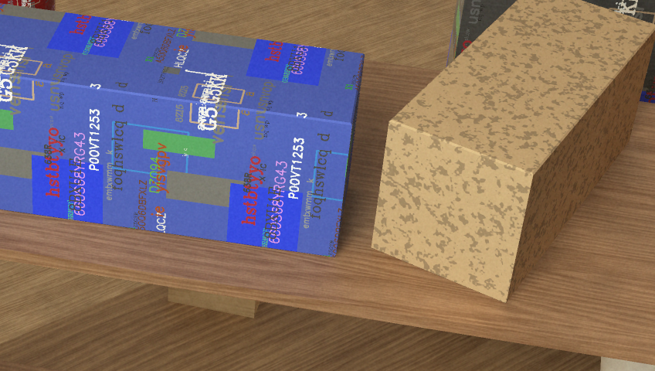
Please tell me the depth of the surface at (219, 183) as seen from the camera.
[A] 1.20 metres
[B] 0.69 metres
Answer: B
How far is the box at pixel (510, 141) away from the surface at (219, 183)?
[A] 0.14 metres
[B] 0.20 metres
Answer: A
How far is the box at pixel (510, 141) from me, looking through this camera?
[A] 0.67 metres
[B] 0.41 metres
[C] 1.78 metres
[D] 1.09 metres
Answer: A
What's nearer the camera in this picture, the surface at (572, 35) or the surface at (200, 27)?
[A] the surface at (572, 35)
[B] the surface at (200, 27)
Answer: A
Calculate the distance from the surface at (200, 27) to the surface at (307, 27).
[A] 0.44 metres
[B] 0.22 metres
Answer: B
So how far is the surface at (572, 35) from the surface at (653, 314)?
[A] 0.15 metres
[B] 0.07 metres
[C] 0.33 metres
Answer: A
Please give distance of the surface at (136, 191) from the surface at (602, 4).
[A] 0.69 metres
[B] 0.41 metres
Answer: B
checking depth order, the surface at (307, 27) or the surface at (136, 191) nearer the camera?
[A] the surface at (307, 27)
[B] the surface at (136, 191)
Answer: B
